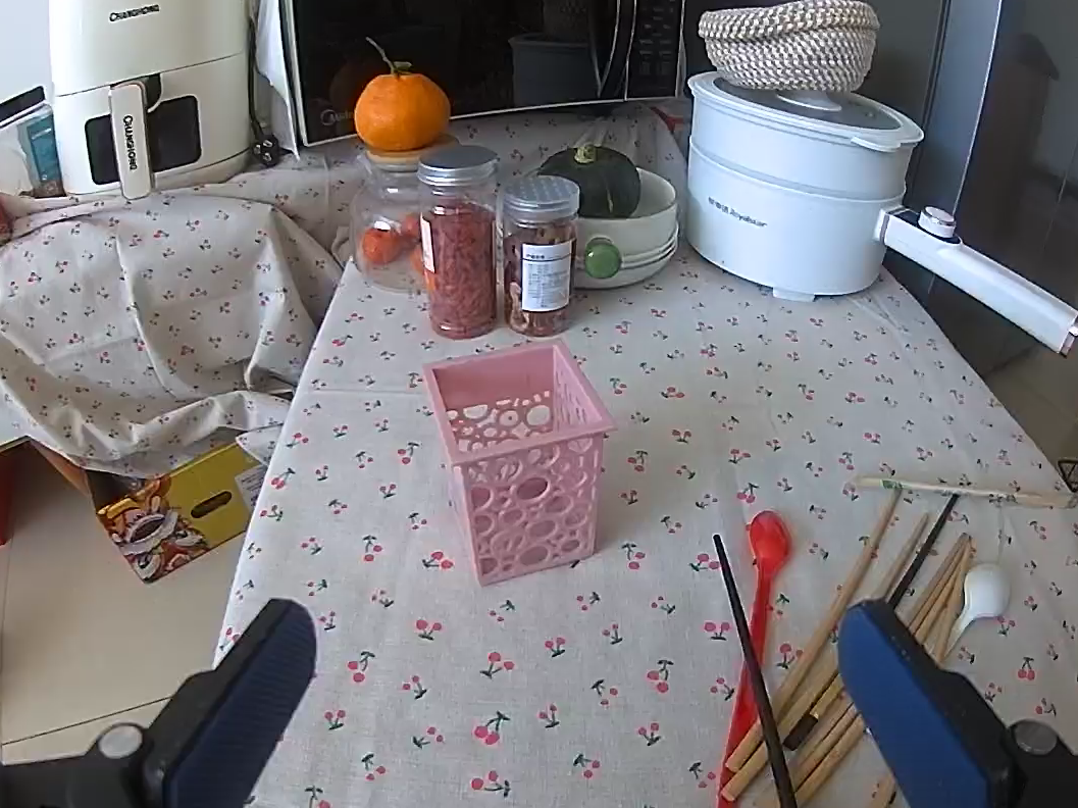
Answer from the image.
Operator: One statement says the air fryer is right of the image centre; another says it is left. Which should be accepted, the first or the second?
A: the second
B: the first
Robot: A
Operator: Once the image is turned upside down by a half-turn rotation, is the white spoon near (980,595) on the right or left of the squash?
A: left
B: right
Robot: A
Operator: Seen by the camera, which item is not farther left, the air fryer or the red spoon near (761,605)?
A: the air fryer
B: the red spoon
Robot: B
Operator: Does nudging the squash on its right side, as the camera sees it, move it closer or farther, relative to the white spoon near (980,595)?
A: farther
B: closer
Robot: A
